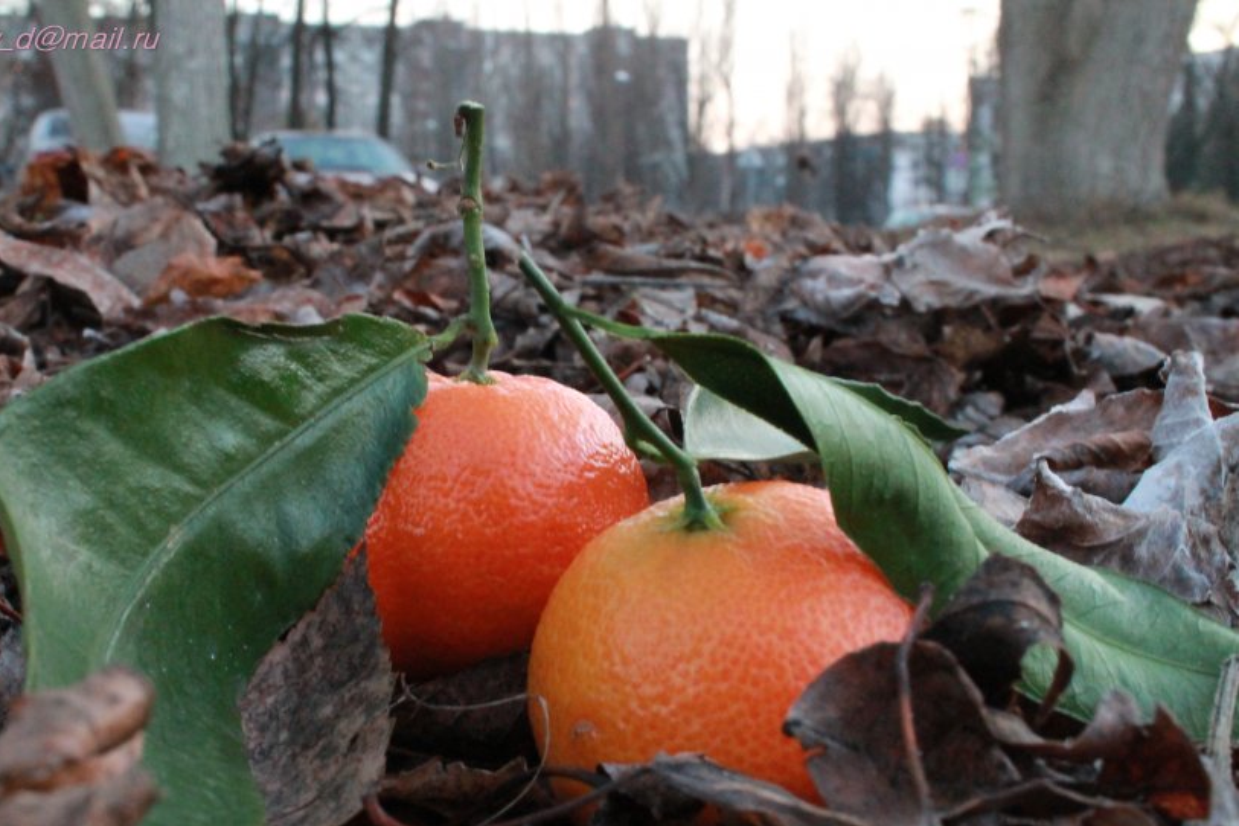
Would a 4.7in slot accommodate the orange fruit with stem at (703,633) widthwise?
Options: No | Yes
Yes
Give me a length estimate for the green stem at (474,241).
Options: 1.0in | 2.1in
2.1in
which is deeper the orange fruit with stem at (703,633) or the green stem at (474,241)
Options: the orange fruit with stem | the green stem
the green stem
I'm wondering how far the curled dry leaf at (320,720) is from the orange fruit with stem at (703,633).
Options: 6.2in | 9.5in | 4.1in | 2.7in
2.7in
